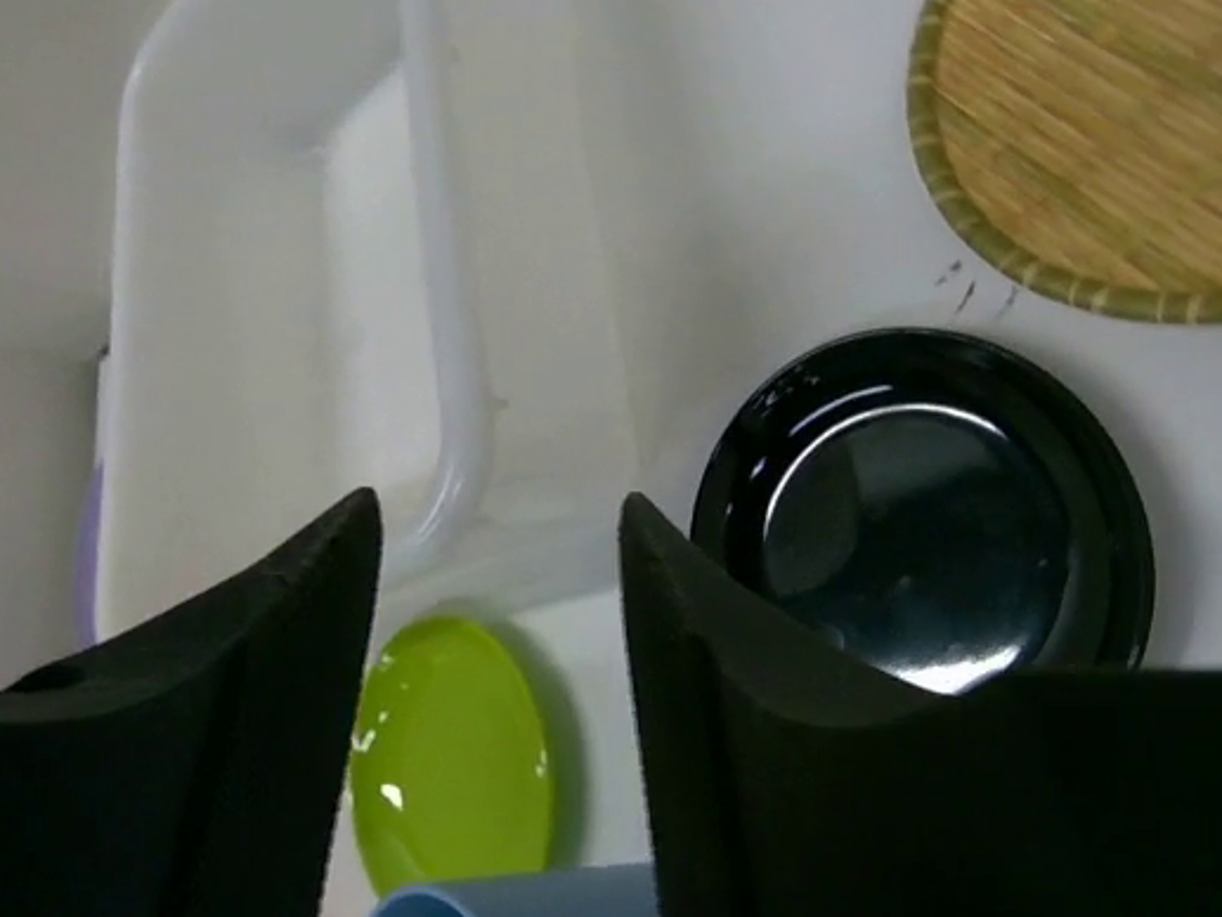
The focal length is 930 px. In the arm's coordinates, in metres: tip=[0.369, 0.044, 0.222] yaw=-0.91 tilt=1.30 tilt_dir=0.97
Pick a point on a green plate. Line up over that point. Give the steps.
Green plate: pixel (452, 790)
Going straight down, the gripper lands at: (1007, 586)
Gap right in the picture ≈ -0.263 m
Gap up in the picture ≈ -0.078 m
Picture right, in the arm's axes = (cos(yaw), sin(yaw)) = (cos(-0.91), sin(-0.91)) = (0.614, -0.790)
Picture up, in the arm's axes = (-sin(yaw), cos(yaw)) = (0.790, 0.614)
Move = gap right × picture right + gap up × picture up = -0.263 × (0.614, -0.790) + (-0.078) × (0.790, 0.614) = (-0.223, 0.160) m
Target = tip + move = (0.369, 0.044) + (-0.223, 0.160) = (0.146, 0.204) m
Distance to move = √((-0.223)² + 0.160²) = 0.274 m
Already lined up (within 0.02 m)? 0.274 ≥ 0.02, so no
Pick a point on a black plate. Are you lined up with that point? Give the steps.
Black plate: pixel (915, 488)
Going straight down, the gripper lands at: (1007, 586)
Gap right in the picture ≈ -0.023 m
Gap up in the picture ≈ 0.033 m
Picture right, in the arm's axes = (cos(yaw), sin(yaw)) = (cos(-0.91), sin(-0.91)) = (0.614, -0.790)
Picture up, in the arm's axes = (-sin(yaw), cos(yaw)) = (0.790, 0.614)
Move = gap right × picture right + gap up × picture up = -0.023 × (0.614, -0.790) + 0.033 × (0.790, 0.614) = (0.012, 0.038) m
Target = tip + move = (0.369, 0.044) + (0.012, 0.038) = (0.381, 0.082) m
Distance to move = √(0.012² + 0.038²) = 0.040 m
Lined up (within 0.02 m)? 0.040 ≥ 0.02, so no
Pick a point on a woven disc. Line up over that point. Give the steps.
Woven disc: pixel (1088, 93)
Going straight down, the gripper lands at: (1007, 586)
Gap right in the picture ≈ 0.048 m
Gap up in the picture ≈ 0.144 m
Picture right, in the arm's axes = (cos(yaw), sin(yaw)) = (cos(-0.91), sin(-0.91)) = (0.614, -0.790)
Picture up, in the arm's axes = (-sin(yaw), cos(yaw)) = (0.790, 0.614)
Move = gap right × picture right + gap up × picture up = 0.048 × (0.614, -0.790) + 0.144 × (0.790, 0.614) = (0.143, 0.050) m
Target = tip + move = (0.369, 0.044) + (0.143, 0.050) = (0.512, 0.094) m
Distance to move = √(0.143² + 0.050²) = 0.151 m
Already lined up (within 0.02 m)? 0.151 ≥ 0.02, so no
